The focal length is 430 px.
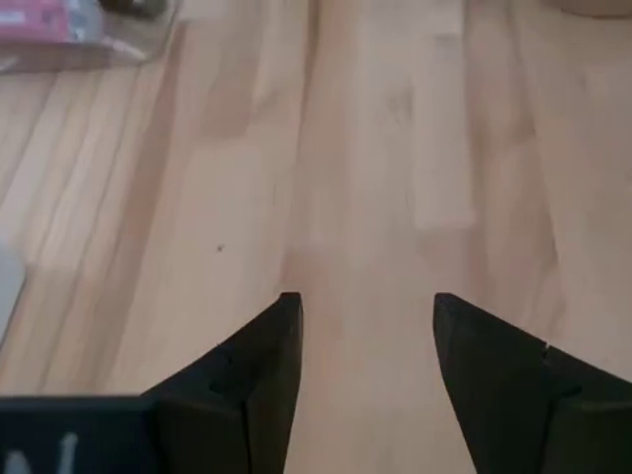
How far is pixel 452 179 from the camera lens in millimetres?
310

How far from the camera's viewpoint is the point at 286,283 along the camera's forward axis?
0.298 meters

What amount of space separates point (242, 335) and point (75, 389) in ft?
0.898

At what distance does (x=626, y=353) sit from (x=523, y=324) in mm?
59

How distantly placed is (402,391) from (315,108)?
0.762ft

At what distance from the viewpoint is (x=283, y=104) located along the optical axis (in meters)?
0.366

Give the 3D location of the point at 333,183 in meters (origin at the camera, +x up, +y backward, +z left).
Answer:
(0.041, -0.325, -0.014)

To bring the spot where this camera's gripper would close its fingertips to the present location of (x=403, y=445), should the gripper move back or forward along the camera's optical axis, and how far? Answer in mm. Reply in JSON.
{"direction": "forward", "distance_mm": 135}

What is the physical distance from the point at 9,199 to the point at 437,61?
0.385 m

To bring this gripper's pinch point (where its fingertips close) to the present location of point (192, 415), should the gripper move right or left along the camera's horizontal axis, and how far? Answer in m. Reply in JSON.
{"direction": "left", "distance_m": 0.027}

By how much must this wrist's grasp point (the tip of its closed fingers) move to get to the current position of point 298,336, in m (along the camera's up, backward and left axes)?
(-0.002, 0.014, 0.018)

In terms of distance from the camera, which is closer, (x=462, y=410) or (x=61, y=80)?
(x=462, y=410)

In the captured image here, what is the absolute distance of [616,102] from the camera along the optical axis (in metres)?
0.315

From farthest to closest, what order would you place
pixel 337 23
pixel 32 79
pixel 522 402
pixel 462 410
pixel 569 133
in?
pixel 32 79 → pixel 337 23 → pixel 569 133 → pixel 462 410 → pixel 522 402

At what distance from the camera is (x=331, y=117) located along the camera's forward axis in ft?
1.153

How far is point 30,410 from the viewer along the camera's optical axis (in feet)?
0.116

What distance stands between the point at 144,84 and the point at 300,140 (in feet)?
0.563

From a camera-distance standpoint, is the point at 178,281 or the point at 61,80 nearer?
the point at 178,281

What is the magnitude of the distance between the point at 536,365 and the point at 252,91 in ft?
1.176

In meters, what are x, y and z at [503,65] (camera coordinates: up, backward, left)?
(0.142, -0.346, -0.155)

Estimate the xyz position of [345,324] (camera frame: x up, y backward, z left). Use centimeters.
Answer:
(-5.7, -27.9, -2.0)

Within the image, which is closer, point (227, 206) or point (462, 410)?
point (462, 410)

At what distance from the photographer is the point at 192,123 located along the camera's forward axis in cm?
37.5

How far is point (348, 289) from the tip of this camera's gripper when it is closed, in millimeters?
181

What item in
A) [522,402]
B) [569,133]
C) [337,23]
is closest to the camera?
[522,402]

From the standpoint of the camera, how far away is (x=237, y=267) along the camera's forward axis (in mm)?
310

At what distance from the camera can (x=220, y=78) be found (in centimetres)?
39.1
